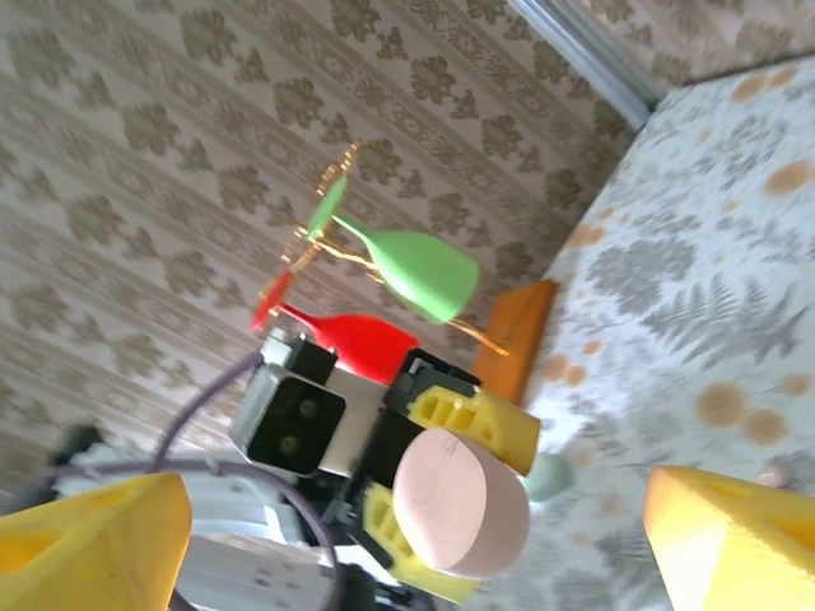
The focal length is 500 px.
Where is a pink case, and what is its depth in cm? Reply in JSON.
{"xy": [464, 503], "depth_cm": 16.1}
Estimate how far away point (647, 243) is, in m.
0.595
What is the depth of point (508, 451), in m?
0.185
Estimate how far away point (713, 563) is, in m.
0.074
